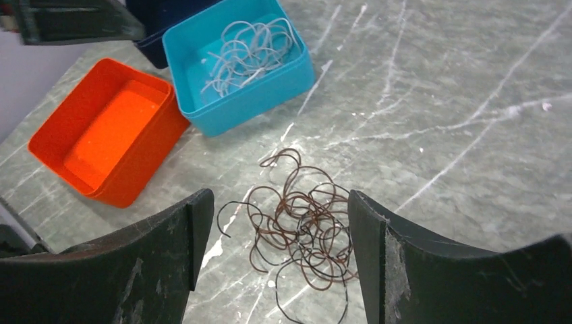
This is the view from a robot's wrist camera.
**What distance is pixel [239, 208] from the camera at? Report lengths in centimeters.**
36.5 cm.

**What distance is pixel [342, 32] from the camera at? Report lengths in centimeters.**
44.0 cm.

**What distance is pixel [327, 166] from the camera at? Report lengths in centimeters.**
35.8 cm.

